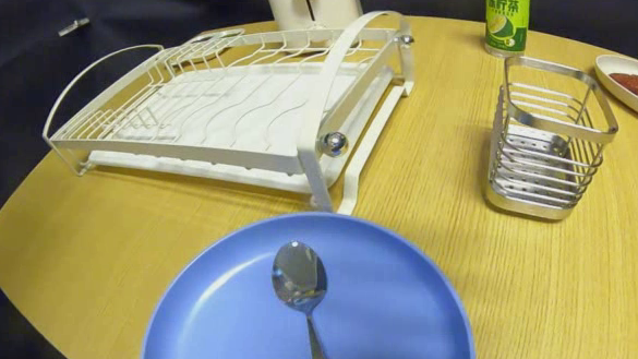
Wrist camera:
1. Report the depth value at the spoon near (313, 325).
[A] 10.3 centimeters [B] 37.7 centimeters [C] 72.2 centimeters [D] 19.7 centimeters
[D] 19.7 centimeters
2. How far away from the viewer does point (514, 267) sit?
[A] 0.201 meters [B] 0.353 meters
[A] 0.201 meters
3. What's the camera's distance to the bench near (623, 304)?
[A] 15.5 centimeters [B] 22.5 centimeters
[A] 15.5 centimeters
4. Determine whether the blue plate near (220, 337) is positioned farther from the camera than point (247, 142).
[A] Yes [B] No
[B] No
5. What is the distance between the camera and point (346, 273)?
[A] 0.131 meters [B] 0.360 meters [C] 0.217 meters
[C] 0.217 meters
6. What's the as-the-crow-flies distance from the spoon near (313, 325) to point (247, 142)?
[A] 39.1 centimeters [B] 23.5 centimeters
[B] 23.5 centimeters
